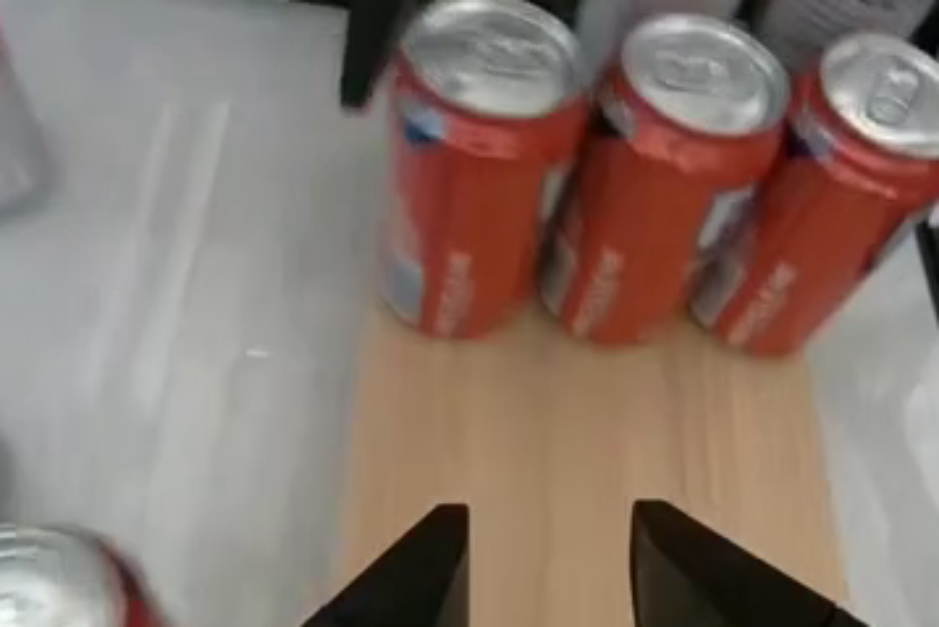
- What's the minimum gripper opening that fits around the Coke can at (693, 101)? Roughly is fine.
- 6 centimetres
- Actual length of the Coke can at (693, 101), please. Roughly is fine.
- 13 centimetres
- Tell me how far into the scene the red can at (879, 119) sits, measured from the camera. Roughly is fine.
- 27 centimetres
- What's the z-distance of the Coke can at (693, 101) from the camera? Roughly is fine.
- 27 centimetres
